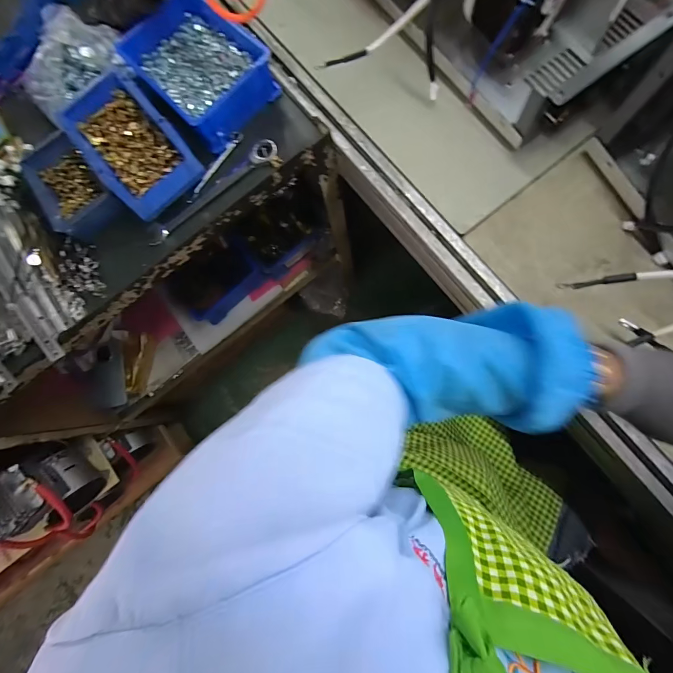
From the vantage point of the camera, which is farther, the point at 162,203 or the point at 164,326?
the point at 164,326

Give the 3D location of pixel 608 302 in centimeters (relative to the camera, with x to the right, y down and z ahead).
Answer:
(34.3, -4.3, 42.9)

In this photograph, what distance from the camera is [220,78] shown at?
19.49 inches

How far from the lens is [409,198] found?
0.483 meters

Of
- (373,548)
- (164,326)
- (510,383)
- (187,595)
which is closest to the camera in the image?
(187,595)

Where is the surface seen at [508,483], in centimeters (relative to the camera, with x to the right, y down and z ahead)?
(27.8, 23.8, 55.1)

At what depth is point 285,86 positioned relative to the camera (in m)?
0.531

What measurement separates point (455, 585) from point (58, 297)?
23.59 inches

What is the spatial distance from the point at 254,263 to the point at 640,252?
2.398 feet

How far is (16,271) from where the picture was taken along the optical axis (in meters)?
0.504

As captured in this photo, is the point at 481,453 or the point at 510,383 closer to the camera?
the point at 510,383

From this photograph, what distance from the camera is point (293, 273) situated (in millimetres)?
920

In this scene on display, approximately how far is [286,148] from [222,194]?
0.388 ft

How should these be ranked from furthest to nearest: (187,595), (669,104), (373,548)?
(669,104) → (373,548) → (187,595)

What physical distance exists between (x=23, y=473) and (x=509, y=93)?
3.598 feet

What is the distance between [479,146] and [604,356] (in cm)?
36.0

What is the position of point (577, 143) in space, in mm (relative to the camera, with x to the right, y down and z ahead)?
(327, -262, 462)

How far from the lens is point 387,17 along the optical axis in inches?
20.59

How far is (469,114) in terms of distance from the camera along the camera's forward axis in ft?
1.597

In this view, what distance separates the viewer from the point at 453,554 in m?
0.192

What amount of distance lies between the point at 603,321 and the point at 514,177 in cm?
22.5

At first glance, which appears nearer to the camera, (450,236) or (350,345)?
(350,345)

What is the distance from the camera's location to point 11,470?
68.4 centimetres
